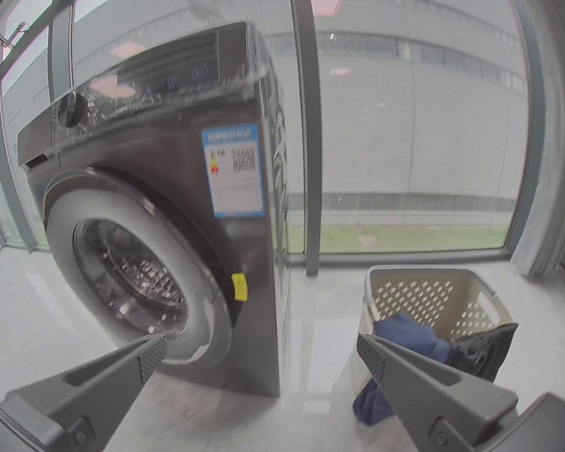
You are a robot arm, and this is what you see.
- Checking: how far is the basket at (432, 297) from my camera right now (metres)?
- 0.567 m
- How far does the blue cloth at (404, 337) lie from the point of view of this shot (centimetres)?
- 32.4 cm
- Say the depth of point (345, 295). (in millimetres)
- 939 mm
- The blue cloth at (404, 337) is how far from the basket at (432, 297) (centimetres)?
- 34.9 cm
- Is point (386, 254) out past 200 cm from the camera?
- no
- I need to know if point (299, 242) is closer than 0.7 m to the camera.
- no
